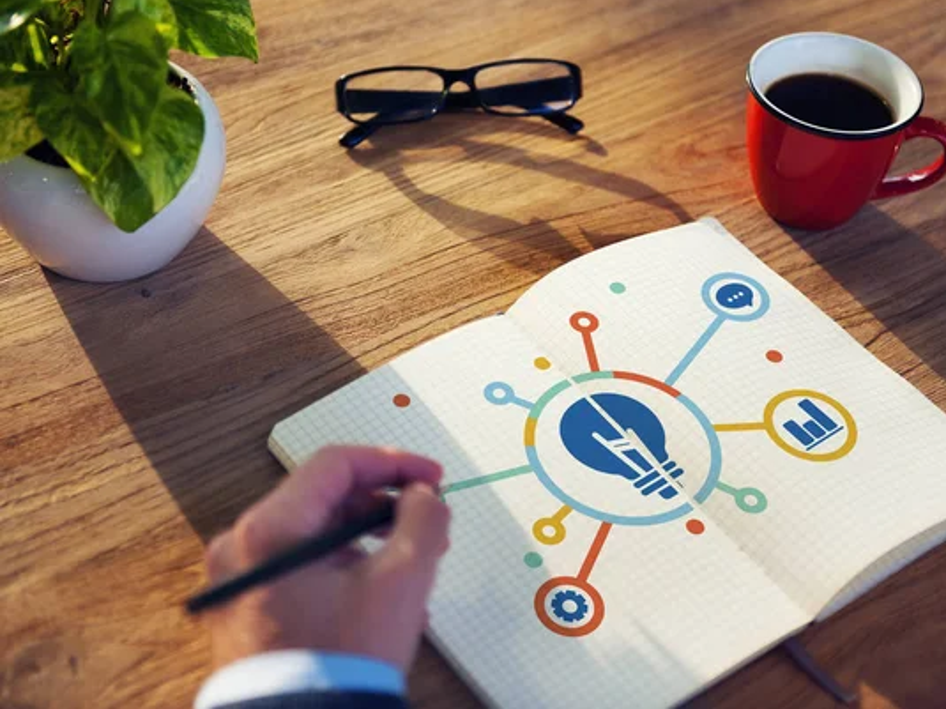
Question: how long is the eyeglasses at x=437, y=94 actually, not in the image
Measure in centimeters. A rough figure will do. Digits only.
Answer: 13

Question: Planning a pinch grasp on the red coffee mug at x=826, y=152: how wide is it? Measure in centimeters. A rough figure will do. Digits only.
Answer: 9

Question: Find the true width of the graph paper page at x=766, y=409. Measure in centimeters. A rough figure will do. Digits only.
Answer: 14

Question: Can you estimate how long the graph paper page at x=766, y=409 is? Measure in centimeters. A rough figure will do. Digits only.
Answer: 21

